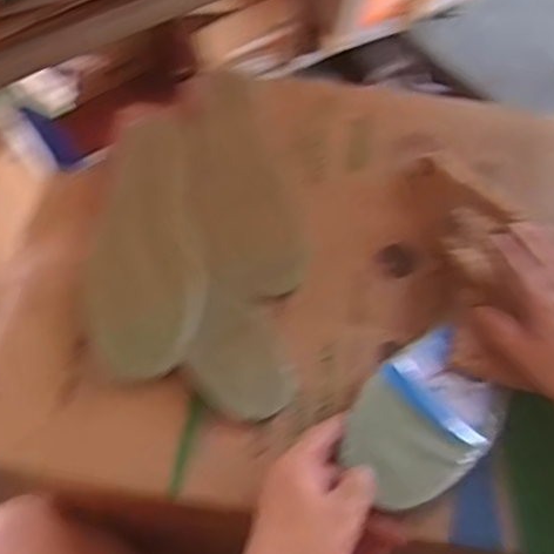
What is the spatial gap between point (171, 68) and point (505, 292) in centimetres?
70.4

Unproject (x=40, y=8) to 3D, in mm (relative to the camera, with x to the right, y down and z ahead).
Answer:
(-127, -144, 356)

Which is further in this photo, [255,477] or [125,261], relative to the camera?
[125,261]

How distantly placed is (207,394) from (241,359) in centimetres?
3.6

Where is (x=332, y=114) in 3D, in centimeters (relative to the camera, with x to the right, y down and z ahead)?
(5.5, -16.1, 68.5)

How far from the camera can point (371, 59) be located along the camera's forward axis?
1.344 meters

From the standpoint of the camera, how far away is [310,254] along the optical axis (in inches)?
23.75

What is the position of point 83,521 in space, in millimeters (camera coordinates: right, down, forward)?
(-144, 179, 542)

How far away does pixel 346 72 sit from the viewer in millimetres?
1346

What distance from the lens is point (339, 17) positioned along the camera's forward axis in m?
1.122

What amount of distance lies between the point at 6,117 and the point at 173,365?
1.753ft

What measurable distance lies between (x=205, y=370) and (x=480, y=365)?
206mm

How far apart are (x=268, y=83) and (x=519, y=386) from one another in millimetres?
360

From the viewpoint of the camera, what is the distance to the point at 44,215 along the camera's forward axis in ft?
1.919

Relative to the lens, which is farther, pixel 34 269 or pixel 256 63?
pixel 256 63

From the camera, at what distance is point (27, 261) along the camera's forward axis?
0.562 m

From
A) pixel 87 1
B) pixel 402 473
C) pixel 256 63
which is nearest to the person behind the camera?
pixel 87 1

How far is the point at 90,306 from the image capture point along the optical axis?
0.547 metres

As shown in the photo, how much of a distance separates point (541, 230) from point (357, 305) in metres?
0.165

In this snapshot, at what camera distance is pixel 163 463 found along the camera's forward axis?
0.501 m

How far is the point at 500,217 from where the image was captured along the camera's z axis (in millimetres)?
609

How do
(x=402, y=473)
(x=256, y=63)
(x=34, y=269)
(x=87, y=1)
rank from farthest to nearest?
(x=256, y=63)
(x=34, y=269)
(x=402, y=473)
(x=87, y=1)
